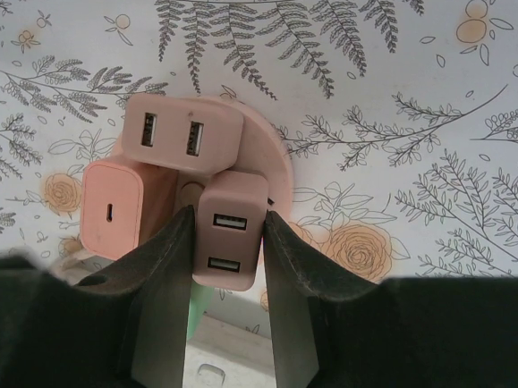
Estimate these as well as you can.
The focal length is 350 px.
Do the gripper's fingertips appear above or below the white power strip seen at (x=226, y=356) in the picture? above
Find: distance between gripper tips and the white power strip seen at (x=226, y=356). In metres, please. 0.100
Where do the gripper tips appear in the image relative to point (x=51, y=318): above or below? above
